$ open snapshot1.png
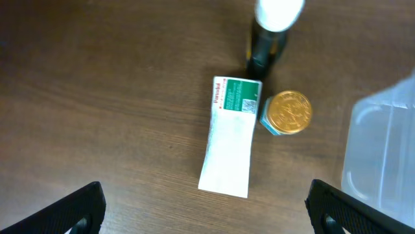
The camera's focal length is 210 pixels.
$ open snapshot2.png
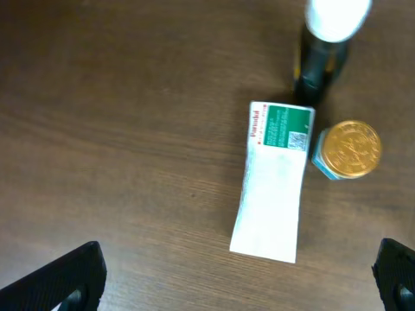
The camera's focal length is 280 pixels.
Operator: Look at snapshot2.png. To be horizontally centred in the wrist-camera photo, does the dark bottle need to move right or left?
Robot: left
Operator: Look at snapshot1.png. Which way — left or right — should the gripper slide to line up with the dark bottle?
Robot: right
